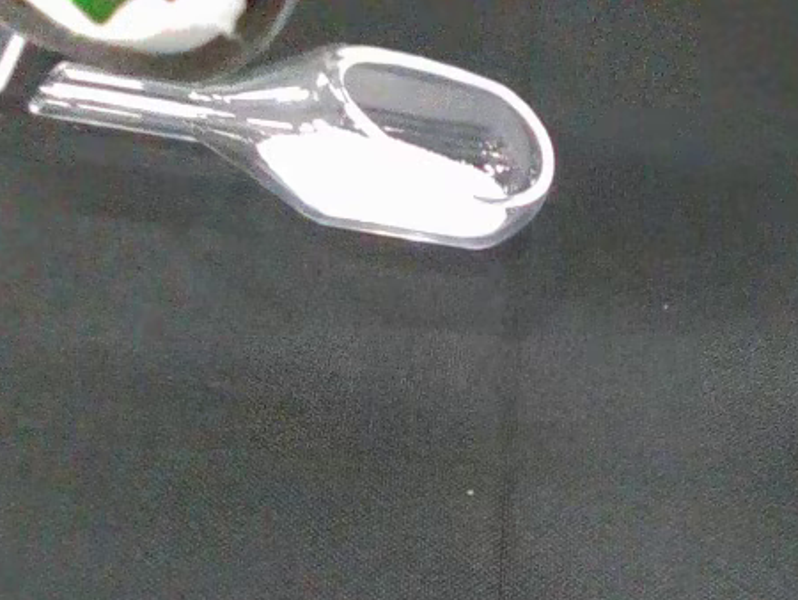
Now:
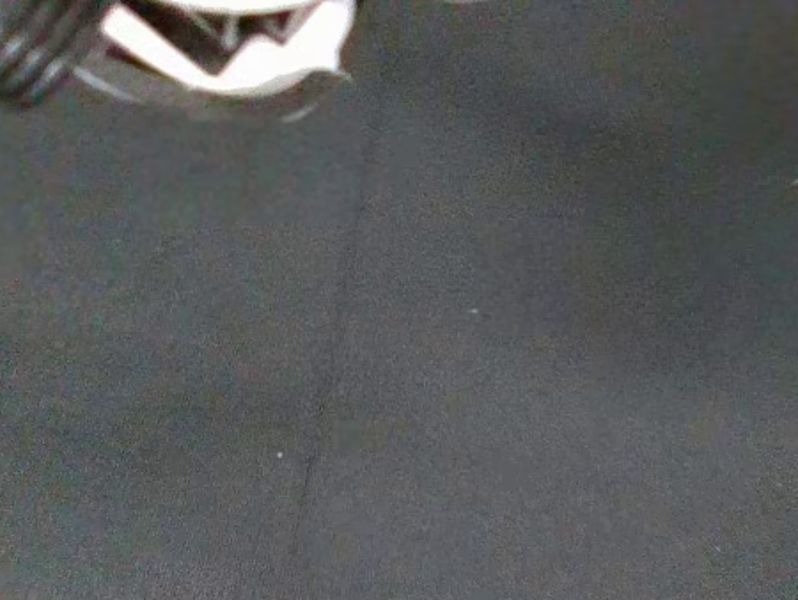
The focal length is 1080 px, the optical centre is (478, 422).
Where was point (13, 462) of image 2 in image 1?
[173, 529]
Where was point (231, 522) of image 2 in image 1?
[424, 581]
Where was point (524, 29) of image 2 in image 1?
out of view
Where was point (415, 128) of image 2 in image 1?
[571, 106]
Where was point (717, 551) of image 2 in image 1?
out of view
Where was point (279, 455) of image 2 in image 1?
[468, 497]
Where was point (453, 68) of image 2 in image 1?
[603, 34]
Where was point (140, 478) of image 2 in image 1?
[317, 536]
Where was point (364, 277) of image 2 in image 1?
[537, 281]
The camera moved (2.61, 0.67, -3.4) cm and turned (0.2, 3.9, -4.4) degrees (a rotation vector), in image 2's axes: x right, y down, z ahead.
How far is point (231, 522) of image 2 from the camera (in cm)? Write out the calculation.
Same point in image 1: (424, 581)
Lens distortion: small
Corrected for the turn = (424, 581) rotated by (-0.2, -3.9, 4.4) degrees = (338, 578)
Shift in x = 338 − 231 = 107 px
Pixels from centre = 338 − 478 = -140 px
Depth = (focal length × move right − pixels from centre × move ahead) ÷ shift = (1080 × 2.61 − (-140) × (-3.4)) ÷ 107 = (2818.8 − 476) ÷ 107 = 2342.8 ÷ 107 = 21.9 cm
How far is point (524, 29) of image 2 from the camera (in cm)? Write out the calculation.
Same point in image 1: out of view, so can't triangulate
Depth by eye ≈ 31.4 cm
